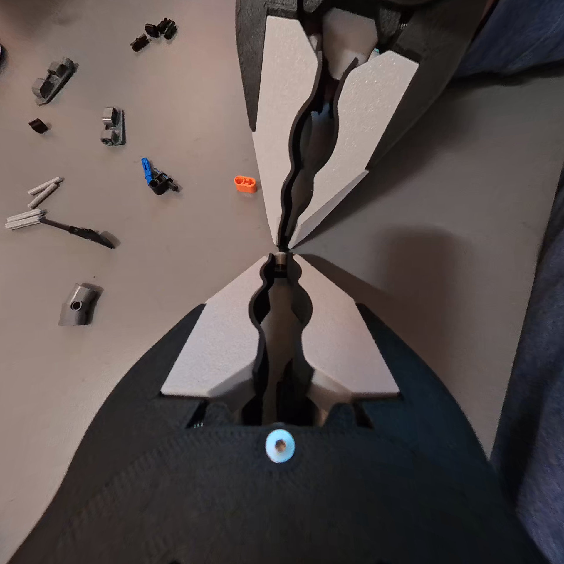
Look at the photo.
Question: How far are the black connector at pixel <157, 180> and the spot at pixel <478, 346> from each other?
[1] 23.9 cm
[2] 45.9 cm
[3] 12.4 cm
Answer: [1] 23.9 cm

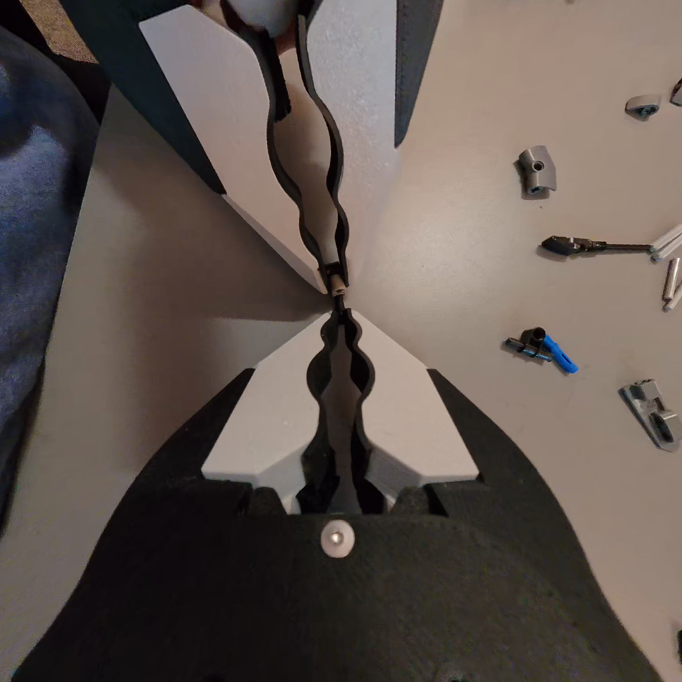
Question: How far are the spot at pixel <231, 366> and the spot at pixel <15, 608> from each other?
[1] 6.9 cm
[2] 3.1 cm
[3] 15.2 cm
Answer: [3] 15.2 cm

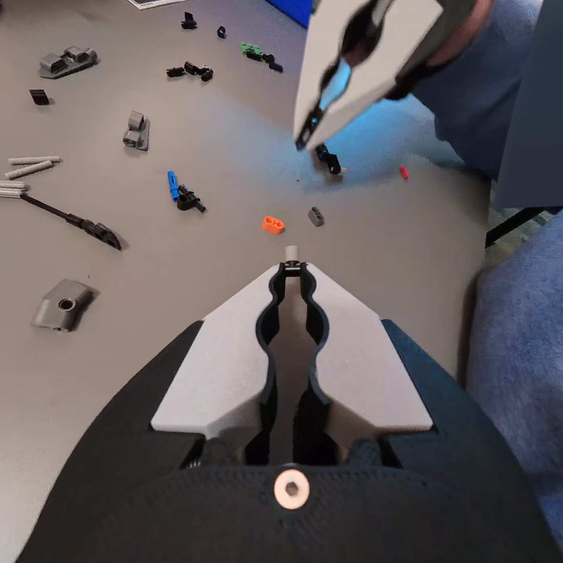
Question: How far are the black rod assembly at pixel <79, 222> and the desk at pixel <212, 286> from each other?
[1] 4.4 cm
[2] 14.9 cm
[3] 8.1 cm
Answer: [3] 8.1 cm

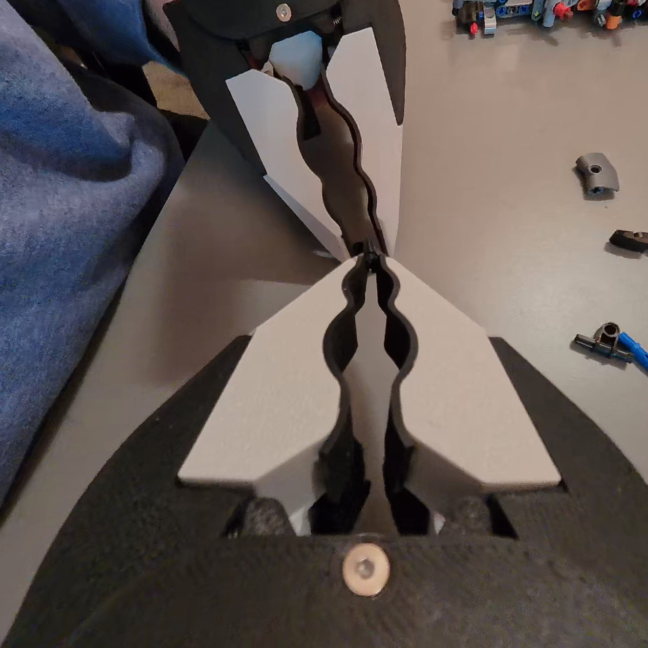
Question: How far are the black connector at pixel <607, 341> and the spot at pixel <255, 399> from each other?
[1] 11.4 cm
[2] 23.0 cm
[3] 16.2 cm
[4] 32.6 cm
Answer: [3] 16.2 cm

